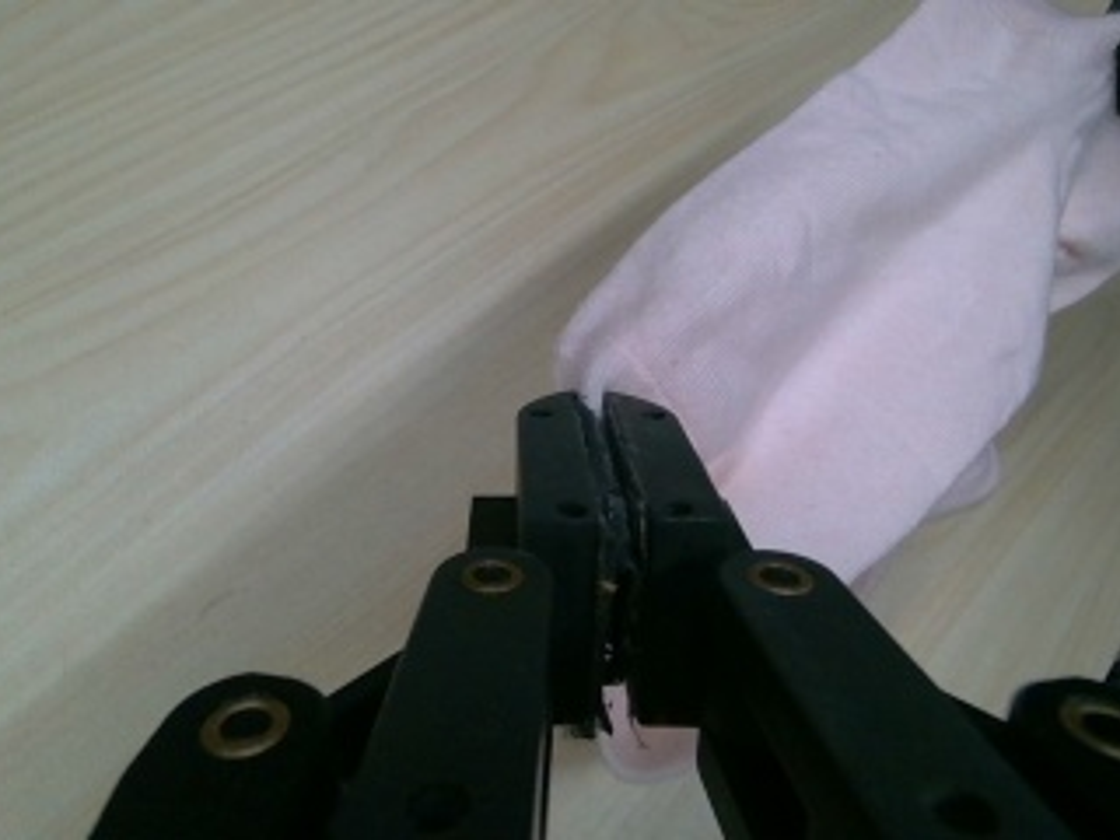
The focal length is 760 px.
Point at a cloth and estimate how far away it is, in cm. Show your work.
Location: (820, 309)
Edge pixels: (773, 131), (1041, 355)
Span in the image = sqrt((1041 - 773)^2 + (355 - 131)^2) = 349 px
Real span ≈ 6.1 cm
Distance from the camera = focal length * real span / span in the image = 760 * 6.1 / 349 = 13.3 cm
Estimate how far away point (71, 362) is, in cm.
18.8
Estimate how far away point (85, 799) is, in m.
0.15
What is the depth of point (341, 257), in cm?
21.8
